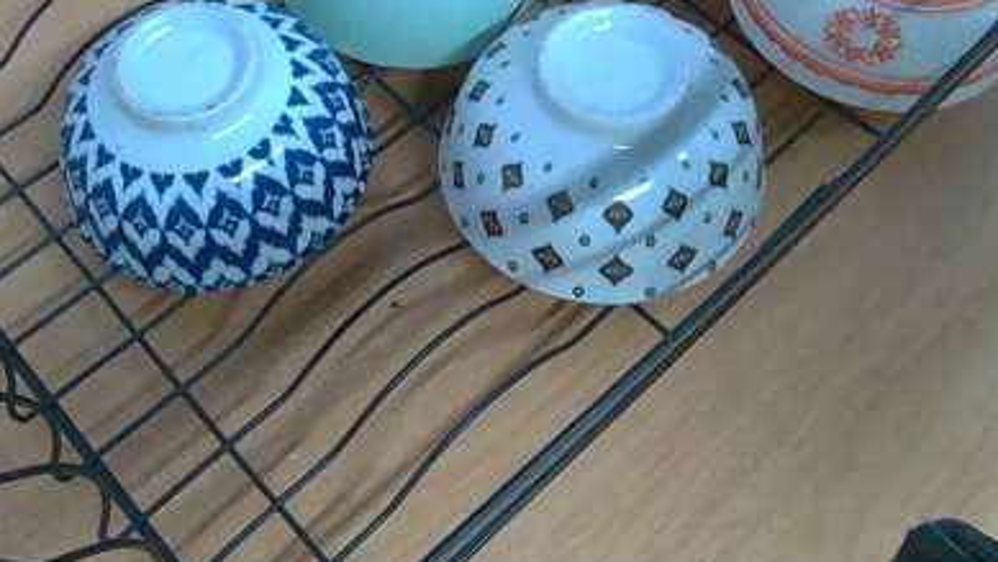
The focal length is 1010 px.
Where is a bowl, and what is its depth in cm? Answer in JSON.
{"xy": [216, 142], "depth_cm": 32.3}
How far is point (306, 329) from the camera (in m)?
0.369
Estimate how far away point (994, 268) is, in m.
0.373
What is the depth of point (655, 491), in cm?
34.0
